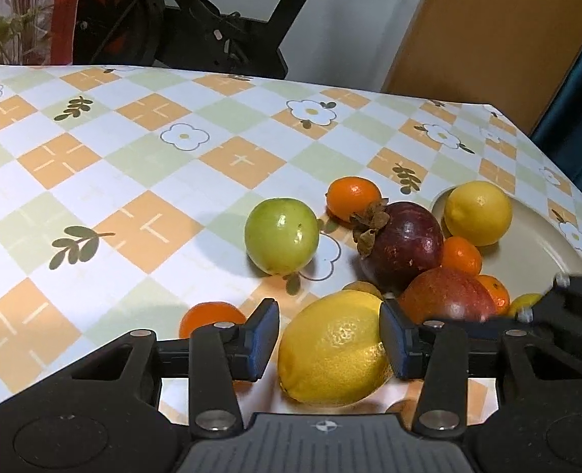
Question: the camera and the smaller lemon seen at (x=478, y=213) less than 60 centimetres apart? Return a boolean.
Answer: True

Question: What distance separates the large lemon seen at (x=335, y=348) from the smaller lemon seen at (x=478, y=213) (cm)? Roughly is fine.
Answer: 20 centimetres

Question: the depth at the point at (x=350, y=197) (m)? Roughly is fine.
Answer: 0.28 metres

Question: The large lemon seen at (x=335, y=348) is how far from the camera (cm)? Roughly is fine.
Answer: 14 centimetres

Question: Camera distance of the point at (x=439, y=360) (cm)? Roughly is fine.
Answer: 8 centimetres

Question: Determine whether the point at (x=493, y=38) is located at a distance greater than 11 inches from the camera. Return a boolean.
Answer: True

